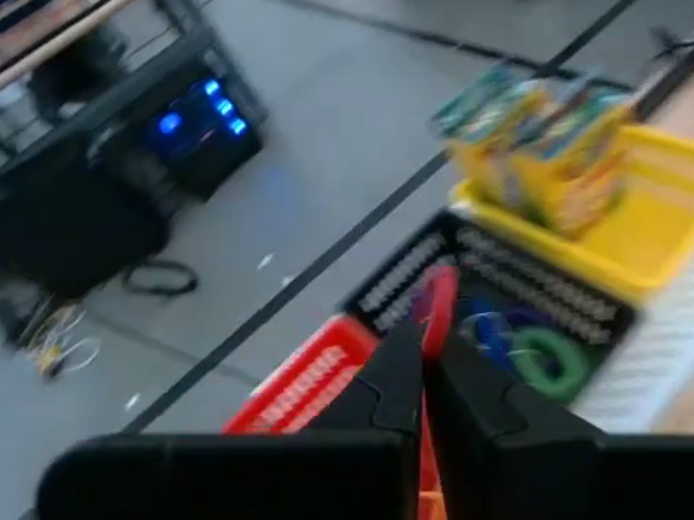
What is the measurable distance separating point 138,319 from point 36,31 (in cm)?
132.2

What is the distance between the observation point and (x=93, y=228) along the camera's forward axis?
2.141 meters

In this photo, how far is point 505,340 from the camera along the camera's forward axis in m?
0.302

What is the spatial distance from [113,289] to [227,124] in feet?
3.283

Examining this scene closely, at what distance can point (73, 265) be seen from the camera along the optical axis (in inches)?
86.01

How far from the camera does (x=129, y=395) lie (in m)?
1.837

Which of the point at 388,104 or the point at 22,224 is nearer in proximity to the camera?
the point at 22,224

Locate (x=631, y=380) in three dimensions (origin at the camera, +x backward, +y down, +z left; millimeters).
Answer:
(-272, 74, -173)

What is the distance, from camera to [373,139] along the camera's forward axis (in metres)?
2.263

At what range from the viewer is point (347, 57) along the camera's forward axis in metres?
2.873

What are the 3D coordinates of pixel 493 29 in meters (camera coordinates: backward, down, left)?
(-2.462, -1.239, -0.789)

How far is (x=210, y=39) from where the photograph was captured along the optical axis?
2420 millimetres

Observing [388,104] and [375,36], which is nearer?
[388,104]

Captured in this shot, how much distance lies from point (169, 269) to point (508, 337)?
209.6cm

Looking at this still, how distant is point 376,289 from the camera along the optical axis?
1.106 ft

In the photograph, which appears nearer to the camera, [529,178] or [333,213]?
[529,178]

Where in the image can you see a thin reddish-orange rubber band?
(437, 295)

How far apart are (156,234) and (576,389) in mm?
2292
